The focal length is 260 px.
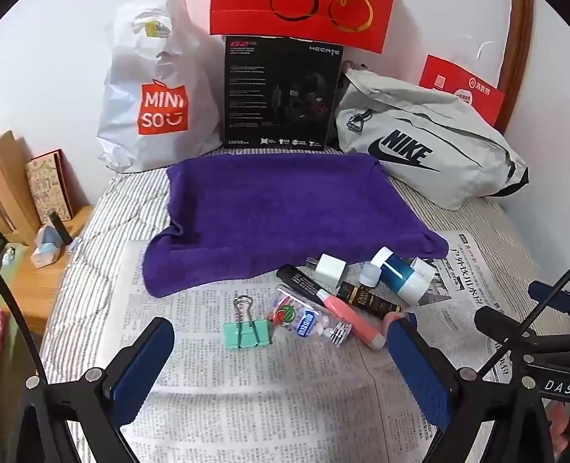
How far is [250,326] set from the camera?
22.4 centimetres

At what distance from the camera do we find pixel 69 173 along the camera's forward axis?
0.533 meters

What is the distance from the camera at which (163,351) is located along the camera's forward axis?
0.089m

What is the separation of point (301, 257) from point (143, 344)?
0.221m

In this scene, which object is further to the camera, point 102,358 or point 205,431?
point 102,358

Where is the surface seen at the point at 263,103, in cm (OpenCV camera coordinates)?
(-4.0, -24.2, 43.5)

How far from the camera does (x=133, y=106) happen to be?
0.330 m

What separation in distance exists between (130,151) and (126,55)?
0.581 ft

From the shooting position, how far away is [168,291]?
0.831 feet

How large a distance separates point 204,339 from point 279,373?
81mm

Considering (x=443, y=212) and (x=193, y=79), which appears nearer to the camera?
(x=193, y=79)

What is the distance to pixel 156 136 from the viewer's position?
36.5cm

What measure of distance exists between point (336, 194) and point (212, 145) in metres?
0.262

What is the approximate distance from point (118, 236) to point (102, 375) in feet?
1.021

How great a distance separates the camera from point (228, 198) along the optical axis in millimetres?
372

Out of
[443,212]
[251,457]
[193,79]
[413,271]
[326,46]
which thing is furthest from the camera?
[443,212]

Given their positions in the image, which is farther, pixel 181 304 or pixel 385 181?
pixel 385 181

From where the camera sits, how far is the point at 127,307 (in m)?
0.234

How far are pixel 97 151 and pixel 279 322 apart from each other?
646 millimetres

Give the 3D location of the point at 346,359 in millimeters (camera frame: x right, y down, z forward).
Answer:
(61, 125, 222)

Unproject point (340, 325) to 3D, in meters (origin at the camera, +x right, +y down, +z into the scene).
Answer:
(0.052, 0.087, 0.221)

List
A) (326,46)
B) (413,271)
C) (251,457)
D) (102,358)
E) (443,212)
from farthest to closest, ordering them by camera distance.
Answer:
1. (443,212)
2. (326,46)
3. (413,271)
4. (102,358)
5. (251,457)

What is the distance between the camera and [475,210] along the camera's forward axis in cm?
45.2
